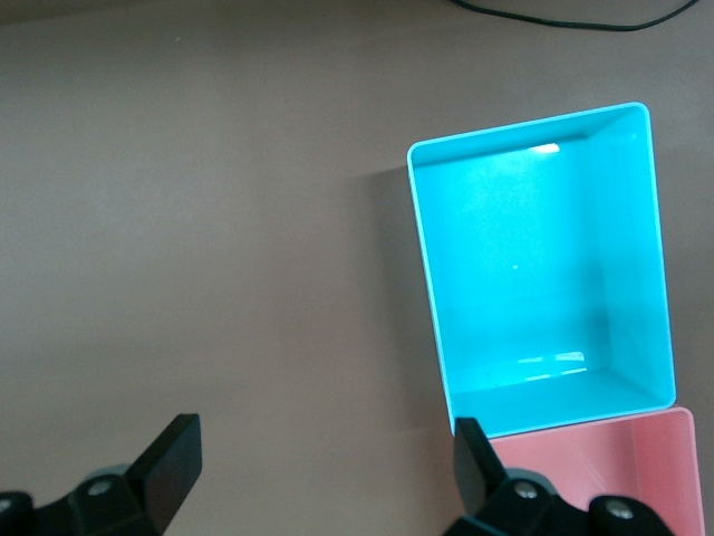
Give the depth of the blue bin seen at <536, 269> relative to the camera. Reply in plain English.
Answer:
The camera is separated from the blue bin seen at <536, 269> by 54.8 cm.
I'd like the distance from the camera to the empty pink bin seen at <625, 470>. Reply in plain English.
Answer:
The empty pink bin seen at <625, 470> appears at a camera distance of 57.1 cm.
Depth to the surface at <600, 281>, please. Reply in plain English.
Answer:
The surface at <600, 281> is at a depth of 54.9 cm.
What is the distance between the camera and the surface at <599, 484>? Reply in plain English.
Answer:
From where the picture was taken, the surface at <599, 484> is about 57.4 cm away.
I want to know how far the blue bin seen at <536, 269> is from the empty pink bin seen at <625, 470>. Reply in plain English.
Answer:
The distance from the blue bin seen at <536, 269> to the empty pink bin seen at <625, 470> is 29.9 cm.
Depth to the surface at <85, 289>, please. Reply in plain English.
Answer:
The z-distance from the camera to the surface at <85, 289> is 55.5 cm.
Give me the range from the camera to the surface at <513, 513>. Reply in plain English.
Answer:
In this image, the depth of the surface at <513, 513> is roughly 9.7 cm.
